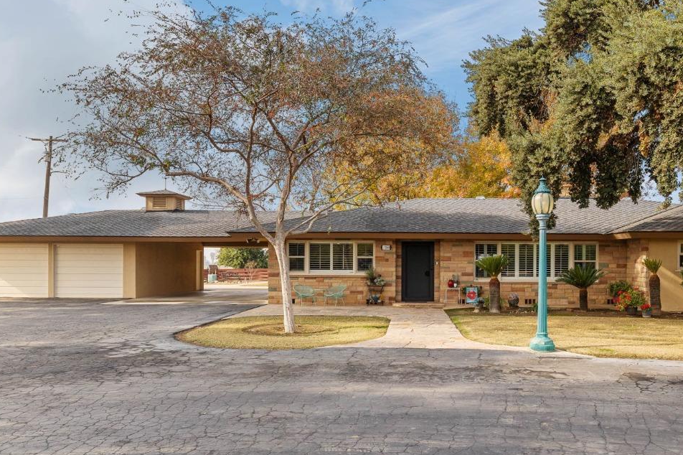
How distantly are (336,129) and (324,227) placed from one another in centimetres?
807

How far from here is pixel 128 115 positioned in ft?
42.7

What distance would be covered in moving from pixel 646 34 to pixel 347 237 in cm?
1143

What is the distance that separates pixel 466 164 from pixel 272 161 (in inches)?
787

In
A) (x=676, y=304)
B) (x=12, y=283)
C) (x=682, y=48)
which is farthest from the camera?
(x=12, y=283)

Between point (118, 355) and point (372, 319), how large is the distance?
7222mm

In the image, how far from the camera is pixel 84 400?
22.8 ft

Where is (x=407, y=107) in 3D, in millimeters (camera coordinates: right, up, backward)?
(1476, 2616, -12824)

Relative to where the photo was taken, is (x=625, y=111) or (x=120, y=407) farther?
(x=625, y=111)

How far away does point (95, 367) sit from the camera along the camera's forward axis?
30.0ft

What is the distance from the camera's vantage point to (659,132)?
13.3 meters

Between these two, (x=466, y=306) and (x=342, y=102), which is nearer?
(x=342, y=102)

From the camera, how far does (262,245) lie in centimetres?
2939

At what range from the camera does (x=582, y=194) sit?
16.3 metres

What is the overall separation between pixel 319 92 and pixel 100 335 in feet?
22.6

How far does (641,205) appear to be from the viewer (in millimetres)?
22461

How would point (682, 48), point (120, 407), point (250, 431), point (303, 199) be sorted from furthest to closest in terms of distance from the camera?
point (303, 199) > point (682, 48) > point (120, 407) > point (250, 431)

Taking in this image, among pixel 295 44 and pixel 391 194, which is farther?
pixel 391 194

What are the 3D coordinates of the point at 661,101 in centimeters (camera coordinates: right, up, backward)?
(739, 293, -1287)

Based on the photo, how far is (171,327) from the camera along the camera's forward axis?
14246mm

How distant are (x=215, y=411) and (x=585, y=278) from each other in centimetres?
1487

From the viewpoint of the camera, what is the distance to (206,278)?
47179 millimetres

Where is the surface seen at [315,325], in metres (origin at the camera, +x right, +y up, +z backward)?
(-0.62, -2.45, -14.59)
